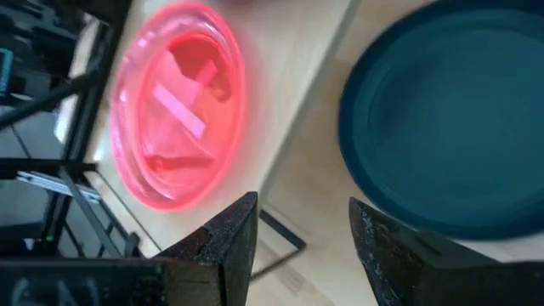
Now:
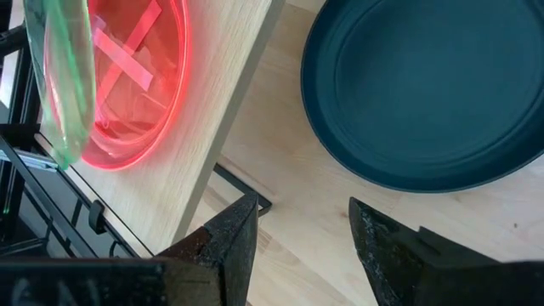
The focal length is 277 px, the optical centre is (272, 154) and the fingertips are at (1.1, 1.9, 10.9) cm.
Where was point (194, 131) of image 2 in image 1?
[244, 178]
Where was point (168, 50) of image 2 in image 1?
[221, 104]
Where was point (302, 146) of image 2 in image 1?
[338, 190]
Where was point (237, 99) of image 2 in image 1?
[289, 140]
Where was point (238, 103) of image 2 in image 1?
[290, 143]
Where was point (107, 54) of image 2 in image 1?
[165, 106]
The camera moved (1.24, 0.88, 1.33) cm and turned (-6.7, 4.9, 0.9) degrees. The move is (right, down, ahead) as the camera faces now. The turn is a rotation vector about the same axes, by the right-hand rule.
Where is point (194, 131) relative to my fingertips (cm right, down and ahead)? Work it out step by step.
Same point in image 1: (244, 178)
Lens distortion: small
Without the rotation = (244, 178) rotated by (6.7, -4.9, -0.9) degrees = (220, 146)
Disparity in x = 220 − 194 = 26 px
Pixels from centre = 220 − 272 = -52 px
Depth = (focal length × move right − pixels from centre × move ahead) ÷ disparity = (277 × 1.24 − (-52) × 1.33) ÷ 26 = (343.48 − (-69.16)) ÷ 26 = 412.64 ÷ 26 = 15.9 cm
Right of the camera = (x − centre x) × depth ÷ focal length = (194 − 272) × 15.9 ÷ 277 = -4.5 cm
Down from the camera = (y − centre y) × depth ÷ focal length = (131 − 154) × 15.9 ÷ 277 = -1.3 cm
Offset = (right, down, depth) − fingertips = (-4.5, -1.3, 15.9) − (1.1, 1.9, 10.9) = (-5.6, -3.2, 5.0) cm
Would the fingertips close on that exact spot? no
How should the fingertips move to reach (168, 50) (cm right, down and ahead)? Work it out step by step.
Same point in image 1: (221, 104)
Lens distortion: small
Without the rotation = (221, 104) rotated by (6.7, -4.9, -0.9) degrees = (193, 69)
Disparity in x = 193 − 168 = 25 px
Pixels from centre = 193 − 272 = -79 px
Depth = (focal length × move right − pixels from centre × move ahead) ÷ disparity = (277 × 1.24 − (-79) × 1.33) ÷ 25 = (343.48 − (-105.07)) ÷ 25 = 448.55 ÷ 25 = 17.9 cm
Right of the camera = (x − centre x) × depth ÷ focal length = (168 − 272) × 17.9 ÷ 277 = -6.7 cm
Down from the camera = (y − centre y) × depth ÷ focal length = (50 − 154) × 17.9 ÷ 277 = -6.7 cm
Offset = (right, down, depth) − fingertips = (-6.7, -6.7, 17.9) − (1.1, 1.9, 10.9) = (-7.8, -8.6, 7.0) cm
Would the fingertips close on that exact spot? no
